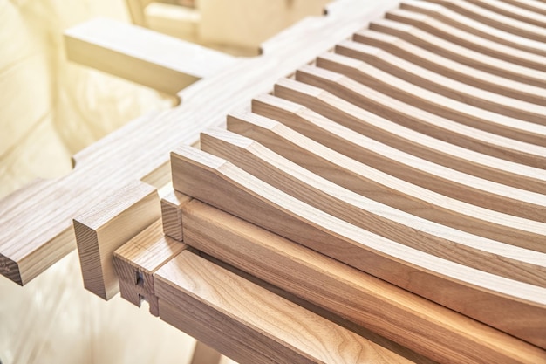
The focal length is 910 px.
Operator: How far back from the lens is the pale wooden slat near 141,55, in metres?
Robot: approximately 1.3 m
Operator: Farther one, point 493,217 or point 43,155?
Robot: point 43,155
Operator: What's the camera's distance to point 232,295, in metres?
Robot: approximately 0.9 m
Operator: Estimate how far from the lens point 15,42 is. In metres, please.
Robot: approximately 1.4 m
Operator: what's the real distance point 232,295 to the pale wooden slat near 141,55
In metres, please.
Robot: approximately 0.5 m
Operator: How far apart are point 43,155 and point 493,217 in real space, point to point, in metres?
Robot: approximately 0.9 m
